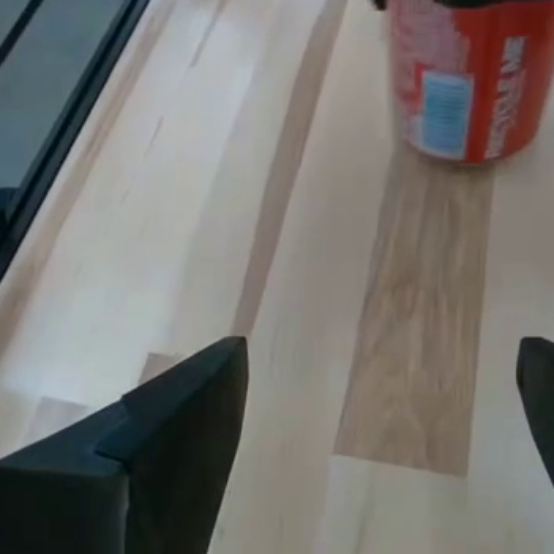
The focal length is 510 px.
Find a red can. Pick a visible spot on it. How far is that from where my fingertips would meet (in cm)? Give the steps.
Where the fingertips would meet: pixel (382, 360), depth ~ 10.9 cm
Red can: pixel (475, 56), depth ~ 16.6 cm
Ahead = object depth - fingertip depth = 16.6 - 10.9 = 5.7 cm
Right of the fingertips ~ 3.6 cm
Down from the fingertips ~ -9.0 cm
Straight-line distance = sqrt(ahead**2 + right**2 + down**2) = sqrt(5.7**2 + 3.6**2 + (-9.0)**2) = 11.2 cm
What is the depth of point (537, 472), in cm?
16.4
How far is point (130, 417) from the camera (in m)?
0.069
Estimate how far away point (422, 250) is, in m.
0.211
